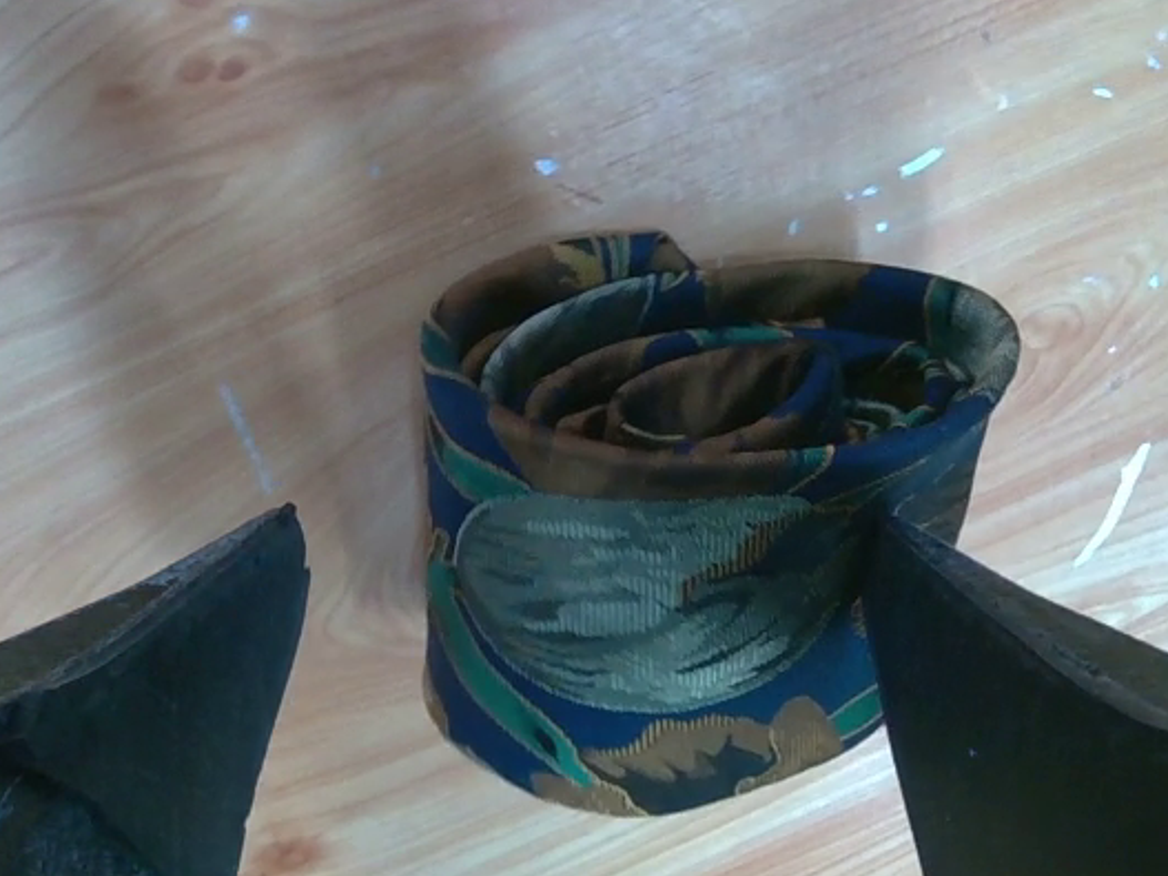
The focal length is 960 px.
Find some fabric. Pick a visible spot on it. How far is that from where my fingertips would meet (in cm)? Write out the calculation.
Where the fingertips would meet: pixel (582, 532), depth: about 14.9 cm
Fabric: pixel (688, 411), depth: about 14.4 cm
Ahead = object depth - fingertip depth = 14.4 - 14.9 = -0.5 cm
Right of the fingertips: about 1.6 cm
Down from the fingertips: about -1.9 cm
Distance = sqrt(ahead^2 + right^2 + down^2) = sqrt((-0.5)^2 + 1.6^2 + (-1.9)^2) = 2.5 cm
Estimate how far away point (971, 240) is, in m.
0.187
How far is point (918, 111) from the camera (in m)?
0.172
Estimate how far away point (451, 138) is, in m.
0.155
